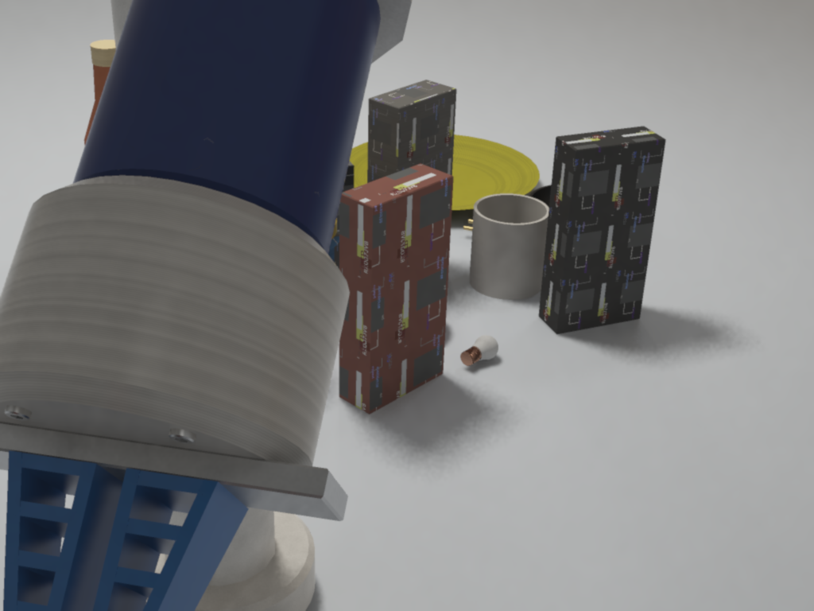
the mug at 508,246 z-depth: 1122 millimetres
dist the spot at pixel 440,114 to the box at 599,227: 190 millimetres
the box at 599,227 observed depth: 1051 millimetres
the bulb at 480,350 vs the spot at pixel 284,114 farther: the bulb at 480,350
